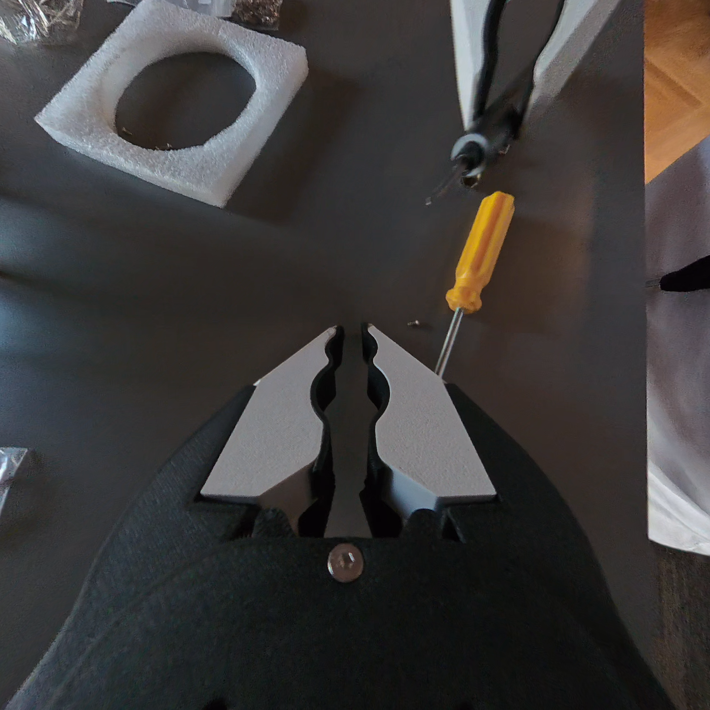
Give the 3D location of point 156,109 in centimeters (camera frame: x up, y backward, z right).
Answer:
(15.8, -19.1, -12.7)

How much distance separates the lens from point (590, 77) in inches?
7.73

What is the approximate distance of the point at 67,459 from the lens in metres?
0.14

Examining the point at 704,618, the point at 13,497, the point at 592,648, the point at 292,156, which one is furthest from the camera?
the point at 704,618

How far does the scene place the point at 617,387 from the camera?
0.15 metres

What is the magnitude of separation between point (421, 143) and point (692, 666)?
191.9 centimetres

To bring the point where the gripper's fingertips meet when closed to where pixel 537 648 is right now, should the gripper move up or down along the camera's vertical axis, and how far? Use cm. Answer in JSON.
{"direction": "down", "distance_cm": 5.5}

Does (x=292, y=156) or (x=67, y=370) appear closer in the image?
(x=67, y=370)

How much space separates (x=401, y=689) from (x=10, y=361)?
22.0cm

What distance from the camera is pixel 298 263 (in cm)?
16.6

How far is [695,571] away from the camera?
1.13m

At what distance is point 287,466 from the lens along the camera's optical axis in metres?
0.07

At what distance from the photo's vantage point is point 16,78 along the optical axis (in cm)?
19.7

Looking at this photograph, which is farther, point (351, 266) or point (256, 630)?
point (351, 266)

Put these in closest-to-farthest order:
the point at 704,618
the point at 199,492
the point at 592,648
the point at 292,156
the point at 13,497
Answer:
the point at 592,648, the point at 199,492, the point at 13,497, the point at 292,156, the point at 704,618

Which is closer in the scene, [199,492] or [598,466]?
[199,492]

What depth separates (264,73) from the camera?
181mm

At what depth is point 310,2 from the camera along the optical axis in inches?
8.40

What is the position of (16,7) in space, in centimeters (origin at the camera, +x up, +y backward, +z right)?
(23.1, -19.8, -22.5)

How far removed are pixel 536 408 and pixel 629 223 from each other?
0.12m

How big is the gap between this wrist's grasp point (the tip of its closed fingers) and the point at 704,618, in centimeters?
188.6

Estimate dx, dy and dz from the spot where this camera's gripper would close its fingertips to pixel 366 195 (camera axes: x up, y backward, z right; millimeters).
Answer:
(80, -23, 7)

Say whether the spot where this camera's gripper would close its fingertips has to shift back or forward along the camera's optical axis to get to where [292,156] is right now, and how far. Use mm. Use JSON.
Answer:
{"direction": "forward", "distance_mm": 30}

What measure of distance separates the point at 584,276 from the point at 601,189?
6.0cm

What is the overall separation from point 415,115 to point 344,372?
172 millimetres

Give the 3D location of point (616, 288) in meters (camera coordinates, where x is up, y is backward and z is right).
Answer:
(0.036, -0.162, 0.142)

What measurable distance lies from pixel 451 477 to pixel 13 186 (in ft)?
0.93
